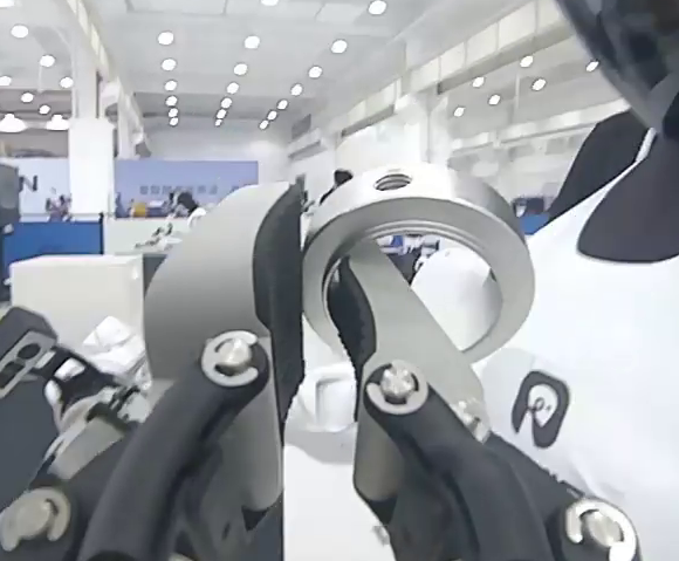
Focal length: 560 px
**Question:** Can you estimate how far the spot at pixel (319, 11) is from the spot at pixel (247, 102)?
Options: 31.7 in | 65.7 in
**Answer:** 65.7 in

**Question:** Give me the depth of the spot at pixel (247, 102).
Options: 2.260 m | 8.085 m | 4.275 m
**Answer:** 8.085 m

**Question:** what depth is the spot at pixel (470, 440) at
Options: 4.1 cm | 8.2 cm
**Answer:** 8.2 cm

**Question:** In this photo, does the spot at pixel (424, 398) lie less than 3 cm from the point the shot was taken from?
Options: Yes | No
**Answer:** No

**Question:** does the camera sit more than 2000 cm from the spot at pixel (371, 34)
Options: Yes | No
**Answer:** No

